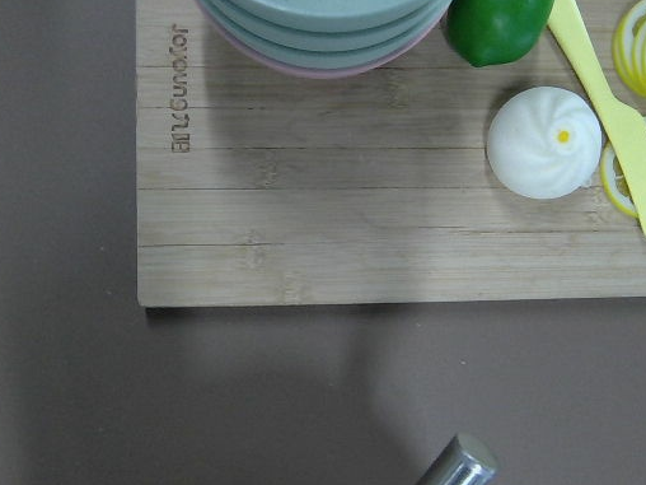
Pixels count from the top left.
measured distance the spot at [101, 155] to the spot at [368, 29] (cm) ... 18
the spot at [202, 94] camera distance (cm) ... 32
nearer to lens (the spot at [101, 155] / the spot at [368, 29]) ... spot at [368, 29]
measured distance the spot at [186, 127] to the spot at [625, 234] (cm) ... 25
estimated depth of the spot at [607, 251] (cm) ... 33
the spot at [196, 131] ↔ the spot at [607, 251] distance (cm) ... 24
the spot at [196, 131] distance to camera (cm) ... 32
